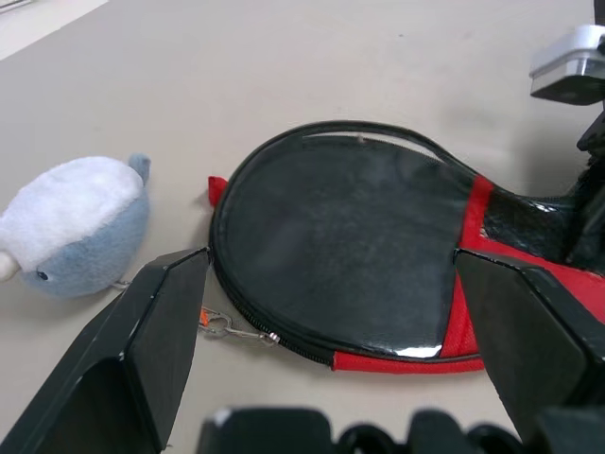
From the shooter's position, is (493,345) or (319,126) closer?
(493,345)

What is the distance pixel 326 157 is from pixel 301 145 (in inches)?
0.85

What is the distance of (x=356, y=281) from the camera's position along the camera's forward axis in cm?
21.3

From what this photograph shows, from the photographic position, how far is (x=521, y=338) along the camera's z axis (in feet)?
0.24

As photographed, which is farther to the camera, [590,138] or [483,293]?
[590,138]

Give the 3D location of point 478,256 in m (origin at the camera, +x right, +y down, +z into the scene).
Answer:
(0.045, 0.007, 0.095)

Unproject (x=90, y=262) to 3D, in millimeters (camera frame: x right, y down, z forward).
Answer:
(-111, 18, 193)

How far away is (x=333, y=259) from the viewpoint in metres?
0.22

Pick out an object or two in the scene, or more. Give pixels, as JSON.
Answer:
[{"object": "small chain", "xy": [231, 329]}]

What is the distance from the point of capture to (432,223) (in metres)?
0.24

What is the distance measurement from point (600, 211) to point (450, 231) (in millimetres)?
81

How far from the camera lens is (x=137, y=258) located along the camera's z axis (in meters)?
0.22

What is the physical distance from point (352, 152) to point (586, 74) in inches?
5.55

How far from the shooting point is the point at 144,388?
62mm

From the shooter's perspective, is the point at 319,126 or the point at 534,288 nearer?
the point at 534,288

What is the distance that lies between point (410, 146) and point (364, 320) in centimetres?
15.1

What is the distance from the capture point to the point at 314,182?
25.8 centimetres

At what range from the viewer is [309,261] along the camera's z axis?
0.22m
